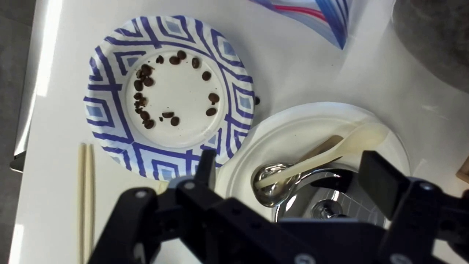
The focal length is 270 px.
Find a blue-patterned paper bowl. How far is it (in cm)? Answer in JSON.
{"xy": [158, 151], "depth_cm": 27.1}
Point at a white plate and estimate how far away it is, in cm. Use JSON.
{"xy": [295, 129], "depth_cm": 28.1}
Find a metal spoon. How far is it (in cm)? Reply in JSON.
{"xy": [271, 194], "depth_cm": 29.6}
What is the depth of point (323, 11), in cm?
19.7
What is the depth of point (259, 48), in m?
0.263
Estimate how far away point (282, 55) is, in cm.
26.7
